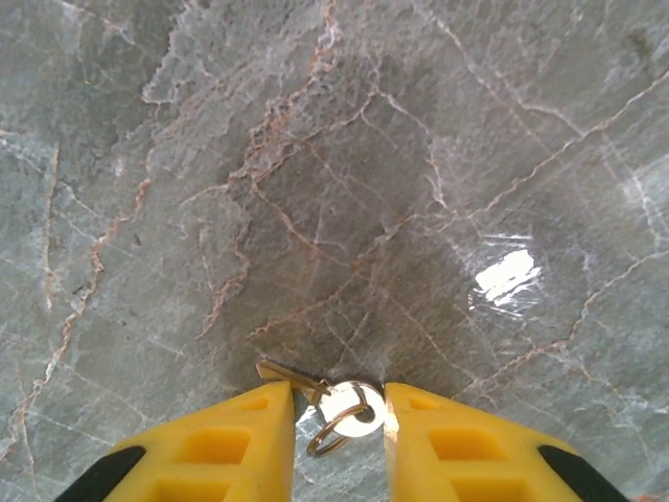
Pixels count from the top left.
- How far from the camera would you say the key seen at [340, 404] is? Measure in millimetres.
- 92 millimetres.
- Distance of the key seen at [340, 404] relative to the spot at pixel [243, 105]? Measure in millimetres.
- 66 millimetres.
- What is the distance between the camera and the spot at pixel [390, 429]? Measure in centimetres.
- 8.5 centimetres.
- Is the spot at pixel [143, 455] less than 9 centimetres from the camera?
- Yes.
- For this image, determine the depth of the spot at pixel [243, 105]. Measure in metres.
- 0.076 metres.
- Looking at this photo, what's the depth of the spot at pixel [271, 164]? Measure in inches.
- 3.1 inches.
